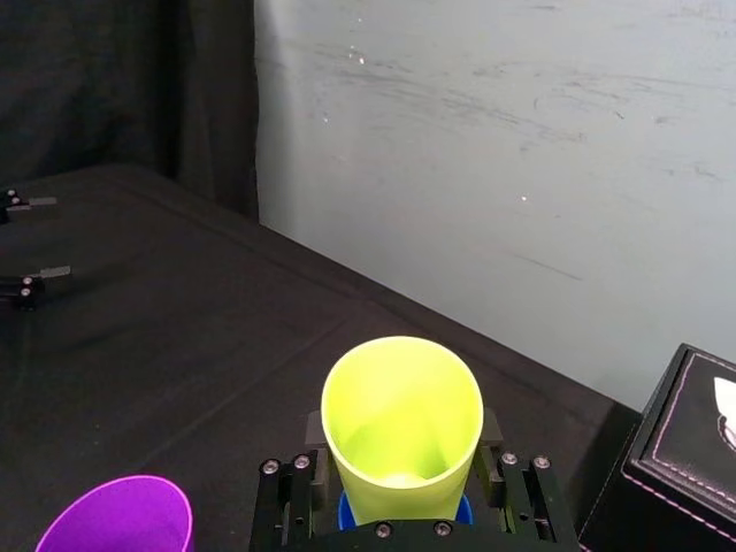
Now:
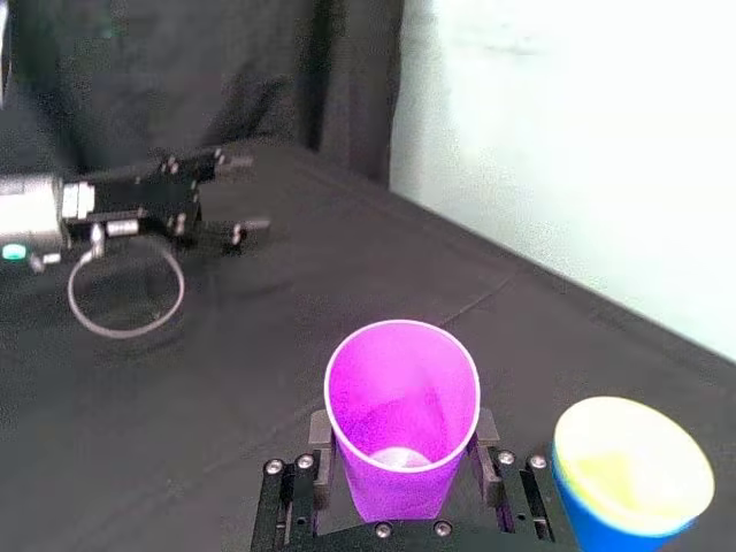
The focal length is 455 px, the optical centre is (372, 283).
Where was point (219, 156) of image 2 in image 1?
[12, 197]
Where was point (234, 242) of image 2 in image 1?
[24, 295]
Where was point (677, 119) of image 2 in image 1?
[509, 144]
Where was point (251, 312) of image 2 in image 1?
[70, 367]
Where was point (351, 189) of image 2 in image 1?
[205, 219]
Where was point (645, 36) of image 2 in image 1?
[475, 69]
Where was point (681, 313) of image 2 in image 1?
[531, 321]
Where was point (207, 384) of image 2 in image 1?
out of view
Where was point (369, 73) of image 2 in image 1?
[226, 97]
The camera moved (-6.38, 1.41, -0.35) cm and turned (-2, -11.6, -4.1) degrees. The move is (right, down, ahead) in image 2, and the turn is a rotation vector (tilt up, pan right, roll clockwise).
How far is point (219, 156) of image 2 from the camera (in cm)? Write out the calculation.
Match in image 1: (12, 197)
Lens distortion: small
Corrected for the turn = (12, 197) rotated by (2, 11.6, 4.1) degrees = (147, 172)
Shift in x = 147 - 219 = -72 px
Pixels from centre = 147 - 372 = -225 px
Depth = (focal length · move right - pixels from centre · move ahead) / shift = (455 · (-6.38) - (-225) · (-0.35)) / (-72) = (-2902.9 - 78.75) / (-72) = -2981.65 / (-72) = 41.4 cm
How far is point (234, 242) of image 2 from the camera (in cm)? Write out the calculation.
Match in image 1: (24, 295)
Lens distortion: small
Corrected for the turn = (24, 295) rotated by (2, 11.6, 4.1) degrees = (152, 260)
Shift in x = 152 - 234 = -82 px
Pixels from centre = 152 - 372 = -220 px
Depth = (focal length · move right - pixels from centre · move ahead) / shift = (455 · (-6.38) - (-220) · (-0.35)) / (-82) = (-2902.9 - 77) / (-82) = -2979.9 / (-82) = 36.3 cm
